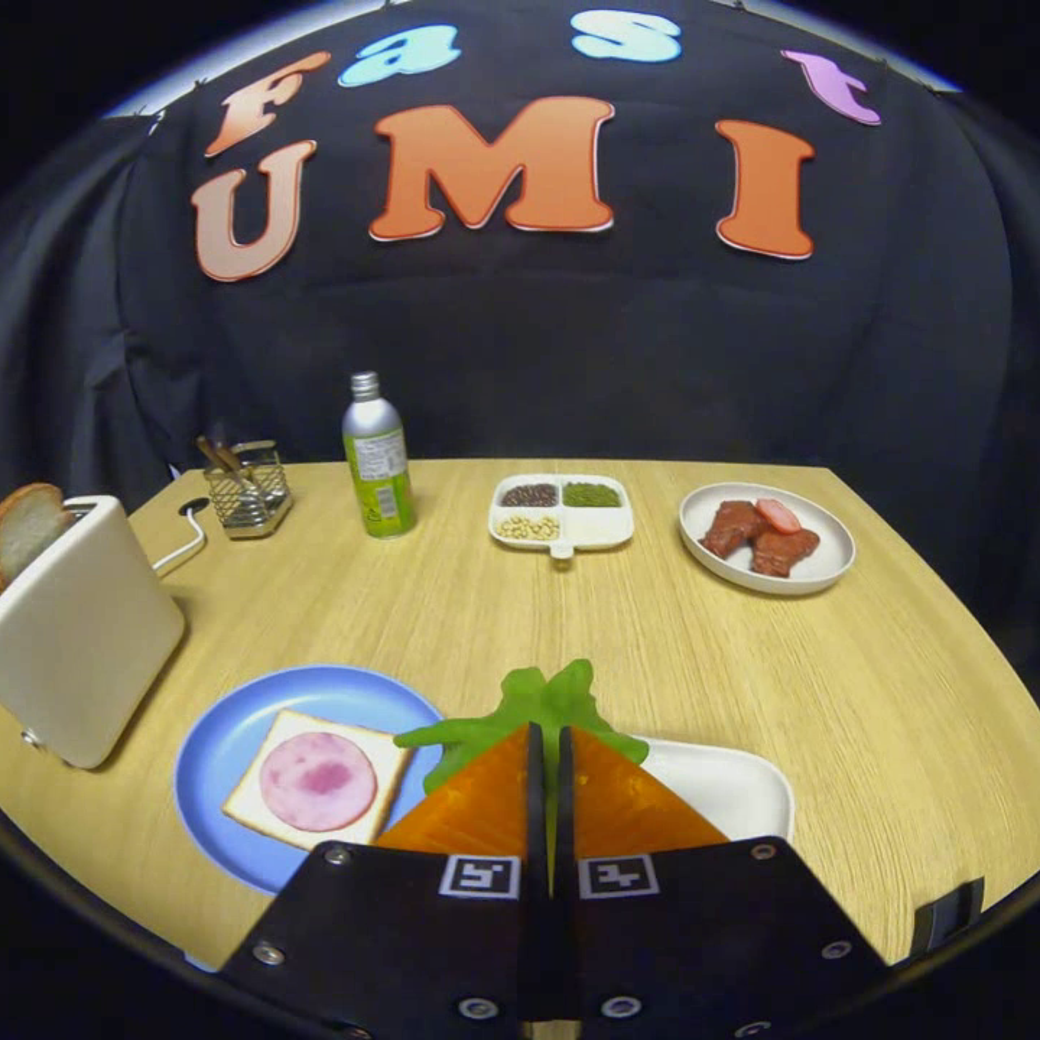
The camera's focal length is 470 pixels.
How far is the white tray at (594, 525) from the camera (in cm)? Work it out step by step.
Real span: about 15.8 cm
Opposite edges: (488, 516), (633, 516)
Apparent span = 633 - 488 = 145 px
Depth = focal length * real span / apparent span = 470 * 15.8 / 145 = 51.2 cm
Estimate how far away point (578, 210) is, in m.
0.500
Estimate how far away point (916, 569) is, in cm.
44.0
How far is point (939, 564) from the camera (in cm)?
69.7
